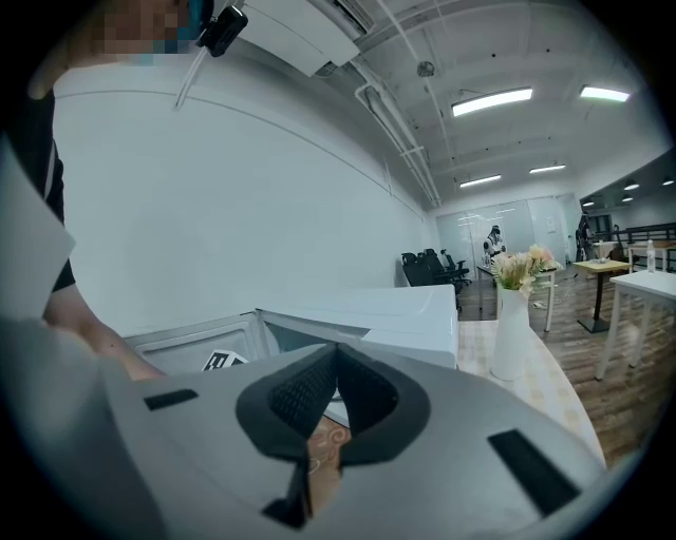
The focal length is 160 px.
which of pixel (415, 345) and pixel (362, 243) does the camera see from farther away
Pixel (362, 243)
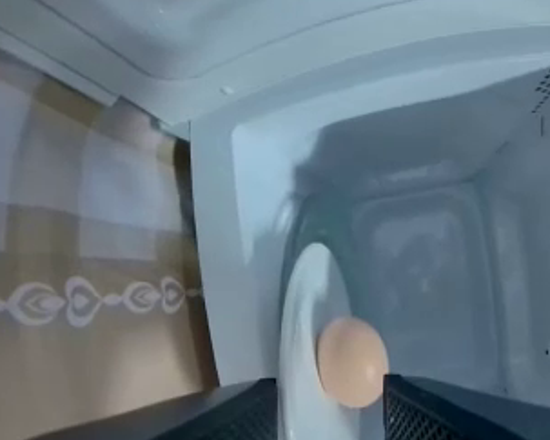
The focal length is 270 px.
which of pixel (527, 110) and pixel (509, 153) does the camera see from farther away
Pixel (509, 153)
